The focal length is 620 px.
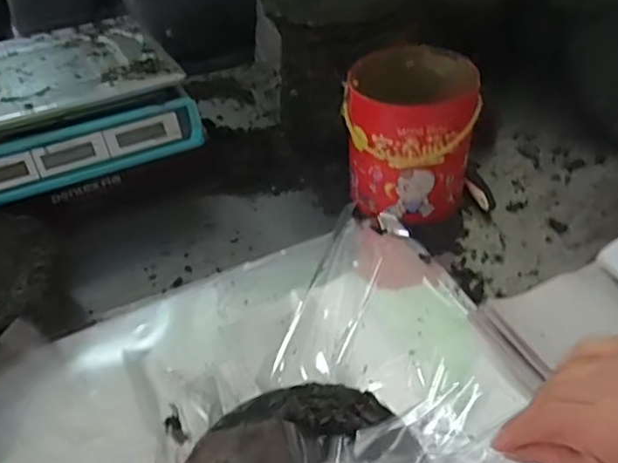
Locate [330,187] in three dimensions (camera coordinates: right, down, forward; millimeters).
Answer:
(32, -64, 907)

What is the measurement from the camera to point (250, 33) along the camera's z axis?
62.99 inches

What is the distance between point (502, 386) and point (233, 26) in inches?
49.21

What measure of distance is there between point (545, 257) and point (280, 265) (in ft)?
1.147

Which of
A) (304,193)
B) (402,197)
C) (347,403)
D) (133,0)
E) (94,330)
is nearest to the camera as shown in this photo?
(347,403)

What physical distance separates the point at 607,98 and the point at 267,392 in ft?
2.615

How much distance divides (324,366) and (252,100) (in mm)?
694

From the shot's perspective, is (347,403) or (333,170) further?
(333,170)

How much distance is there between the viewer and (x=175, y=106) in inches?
32.91

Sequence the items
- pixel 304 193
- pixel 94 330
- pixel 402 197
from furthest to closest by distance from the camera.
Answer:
pixel 304 193
pixel 402 197
pixel 94 330

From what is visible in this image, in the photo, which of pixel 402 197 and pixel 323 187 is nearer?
pixel 402 197

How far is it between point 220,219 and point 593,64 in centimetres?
67.1

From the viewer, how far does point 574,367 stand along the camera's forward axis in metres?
0.324

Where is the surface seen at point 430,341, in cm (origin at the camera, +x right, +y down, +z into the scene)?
(13.2, 12.0, 65.8)

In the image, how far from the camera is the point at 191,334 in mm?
686

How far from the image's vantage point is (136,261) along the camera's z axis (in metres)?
0.822

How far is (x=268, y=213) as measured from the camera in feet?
2.873

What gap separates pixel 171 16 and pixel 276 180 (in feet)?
2.746

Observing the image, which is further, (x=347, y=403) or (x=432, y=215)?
(x=432, y=215)

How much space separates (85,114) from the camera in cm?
79.8

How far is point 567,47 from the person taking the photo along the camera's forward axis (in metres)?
1.033

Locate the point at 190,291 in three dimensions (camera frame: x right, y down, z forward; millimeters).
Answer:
(-140, 73, 751)

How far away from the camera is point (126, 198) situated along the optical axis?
35.14 inches
